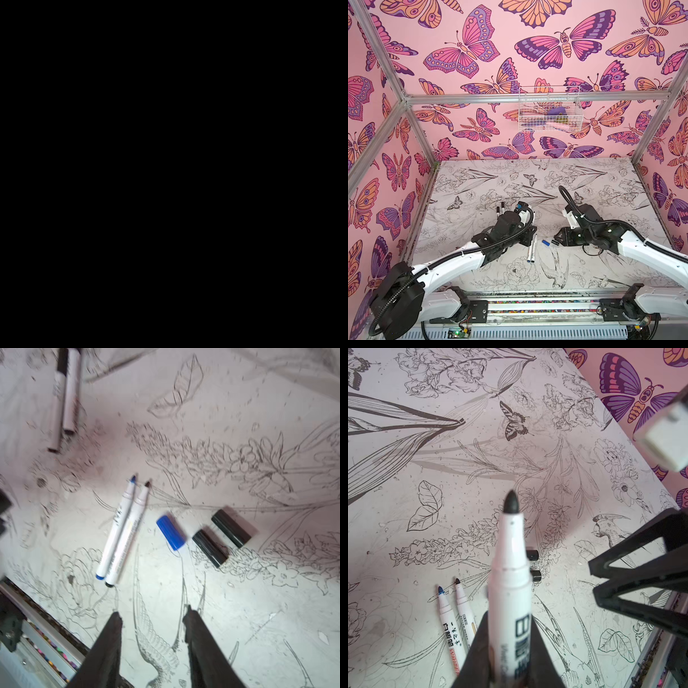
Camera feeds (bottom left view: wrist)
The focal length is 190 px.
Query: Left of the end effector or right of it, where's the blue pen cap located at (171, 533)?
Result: Compared with the jaws, the blue pen cap located at (171, 533) is off to the right.
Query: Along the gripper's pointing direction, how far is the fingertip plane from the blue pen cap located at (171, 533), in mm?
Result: The along-axis distance from the fingertips to the blue pen cap located at (171, 533) works out to 99 millimetres.
